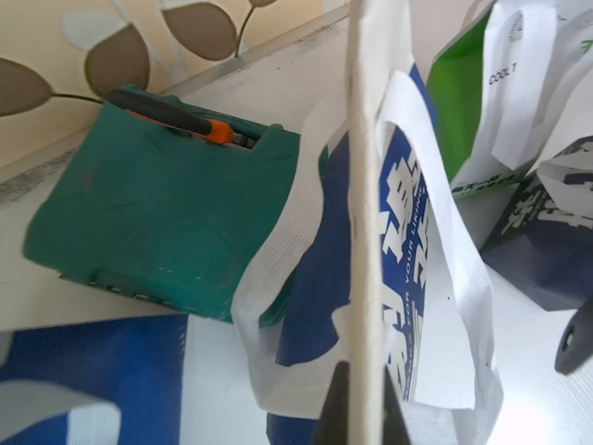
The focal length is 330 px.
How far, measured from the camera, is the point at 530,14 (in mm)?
174

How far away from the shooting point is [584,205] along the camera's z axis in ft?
0.733

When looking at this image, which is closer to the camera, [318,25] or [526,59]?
[526,59]

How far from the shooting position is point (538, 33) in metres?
0.181

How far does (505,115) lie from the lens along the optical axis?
0.727ft

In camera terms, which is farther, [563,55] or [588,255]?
[588,255]

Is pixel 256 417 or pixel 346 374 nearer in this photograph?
pixel 346 374

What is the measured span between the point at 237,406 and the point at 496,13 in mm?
373

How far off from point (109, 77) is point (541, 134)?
0.469 meters

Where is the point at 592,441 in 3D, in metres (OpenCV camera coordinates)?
(0.301, 0.211, 0.294)

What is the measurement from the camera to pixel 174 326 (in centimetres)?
32.0

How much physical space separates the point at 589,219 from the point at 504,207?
15.8 cm

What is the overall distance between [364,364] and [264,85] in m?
0.412

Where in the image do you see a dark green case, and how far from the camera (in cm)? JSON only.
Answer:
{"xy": [160, 201], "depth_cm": 34.2}

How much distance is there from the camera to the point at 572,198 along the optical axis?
0.233 metres

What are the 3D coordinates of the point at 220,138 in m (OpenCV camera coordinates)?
(-0.075, -0.082, 0.353)

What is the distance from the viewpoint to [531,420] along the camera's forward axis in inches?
12.03

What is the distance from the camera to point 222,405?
0.341m
